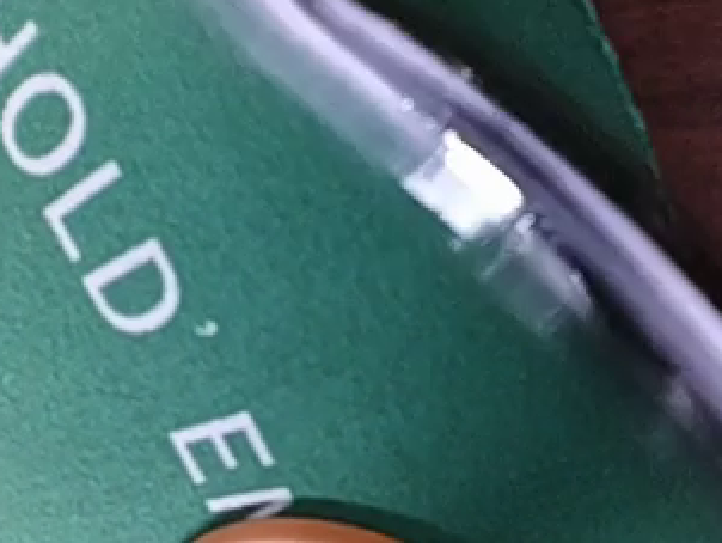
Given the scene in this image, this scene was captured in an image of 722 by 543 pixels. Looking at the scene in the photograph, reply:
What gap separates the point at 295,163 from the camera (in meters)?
0.069

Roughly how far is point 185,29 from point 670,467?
0.191 feet

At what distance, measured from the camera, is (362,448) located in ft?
0.250

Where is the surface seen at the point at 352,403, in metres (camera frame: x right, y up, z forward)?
(-0.001, -0.012, 0.075)

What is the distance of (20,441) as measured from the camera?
0.291 ft

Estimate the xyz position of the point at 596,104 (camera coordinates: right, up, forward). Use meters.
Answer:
(0.018, 0.013, 0.061)

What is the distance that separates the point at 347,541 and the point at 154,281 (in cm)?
3.2

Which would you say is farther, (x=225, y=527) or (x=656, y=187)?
(x=225, y=527)

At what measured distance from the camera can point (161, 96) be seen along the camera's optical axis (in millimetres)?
70

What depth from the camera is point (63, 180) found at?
2.98 inches

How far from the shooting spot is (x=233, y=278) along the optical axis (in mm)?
74

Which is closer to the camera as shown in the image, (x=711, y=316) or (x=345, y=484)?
(x=711, y=316)

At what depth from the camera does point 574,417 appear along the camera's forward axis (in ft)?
0.228

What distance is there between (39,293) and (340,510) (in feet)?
0.126

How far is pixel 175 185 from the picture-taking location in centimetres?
7.3

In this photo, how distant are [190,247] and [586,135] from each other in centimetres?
3.7

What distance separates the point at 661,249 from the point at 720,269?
0.013 meters

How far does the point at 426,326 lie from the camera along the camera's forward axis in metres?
0.070

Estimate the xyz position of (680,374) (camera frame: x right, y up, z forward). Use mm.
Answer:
(27, -9, 66)

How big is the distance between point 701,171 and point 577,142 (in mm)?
13
